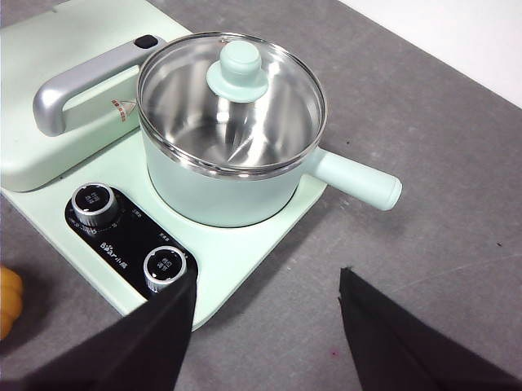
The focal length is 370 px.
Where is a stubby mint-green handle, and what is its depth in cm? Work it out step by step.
Location: (370, 185)
Opposite edges: (346, 193), (360, 164)
Size in the image = √((360 − 346)² + (193 − 164)²) = 32 px
True size ≈ 2.9 cm
Depth = focal length × true size / size in the image = 370 × 2.9 / 32 = 33.5 cm
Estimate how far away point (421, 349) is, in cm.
7.4
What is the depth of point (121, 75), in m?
0.343
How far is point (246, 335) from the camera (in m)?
0.344
